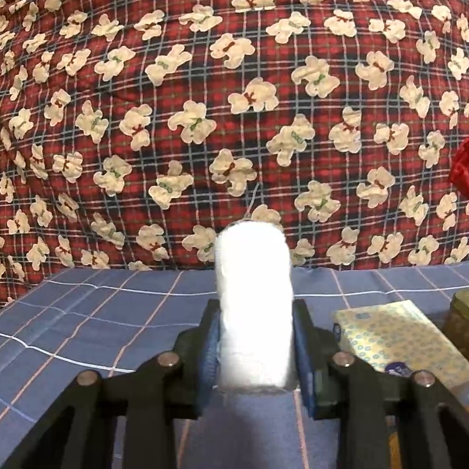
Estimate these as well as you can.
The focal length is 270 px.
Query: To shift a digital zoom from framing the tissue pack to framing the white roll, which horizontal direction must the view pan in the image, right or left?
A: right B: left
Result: B
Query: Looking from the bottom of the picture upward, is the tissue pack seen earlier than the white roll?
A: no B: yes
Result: B
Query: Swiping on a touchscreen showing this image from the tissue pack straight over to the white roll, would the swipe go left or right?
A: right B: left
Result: B
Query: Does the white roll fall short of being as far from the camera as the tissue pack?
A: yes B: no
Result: A
